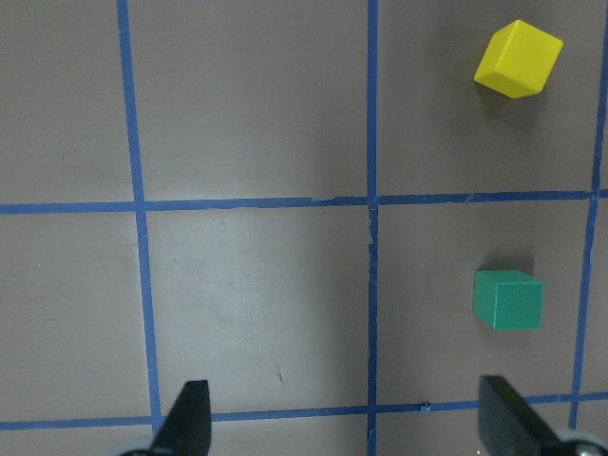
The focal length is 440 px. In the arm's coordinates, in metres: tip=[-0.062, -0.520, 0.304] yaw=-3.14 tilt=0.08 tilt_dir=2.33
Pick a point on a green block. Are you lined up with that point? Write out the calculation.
Green block: pixel (508, 299)
Where the gripper would land: (303, 237)
Error right in the picture ≈ 0.202 m
Error up in the picture ≈ -0.058 m
Picture right, in the arm's axes = (cos(yaw), sin(yaw)) = (cos(-3.14), sin(-3.14)) = (-1.000, -0.002)
Picture up, in the arm's axes = (-sin(yaw), cos(yaw)) = (0.002, -1.000)
Move = error right × picture right + error up × picture up = 0.202 × (-1.000, -0.002) + (-0.058) × (0.002, -1.000) = (-0.202, 0.058) m
Goal = tip + move = (-0.062, -0.520) + (-0.202, 0.058) = (-0.264, -0.462) m
Distance to move = √((-0.202)² + 0.058²) = 0.210 m
Lined up (within 0.02 m)? 0.210 ≥ 0.02, so no
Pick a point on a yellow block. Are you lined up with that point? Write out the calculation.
Yellow block: pixel (518, 59)
Where the gripper would land: (303, 237)
Error right in the picture ≈ 0.195 m
Error up in the picture ≈ 0.171 m
Picture right, in the arm's axes = (cos(yaw), sin(yaw)) = (cos(-3.14), sin(-3.14)) = (-1.000, -0.002)
Picture up, in the arm's axes = (-sin(yaw), cos(yaw)) = (0.002, -1.000)
Move = error right × picture right + error up × picture up = 0.195 × (-1.000, -0.002) + 0.171 × (0.002, -1.000) = (-0.195, -0.171) m
Goal = tip + move = (-0.062, -0.520) + (-0.195, -0.171) = (-0.257, -0.691) m
Distance to move = √((-0.195)² + (-0.171)²) = 0.259 m
Lined up (within 0.02 m)? 0.259 ≥ 0.02, so no
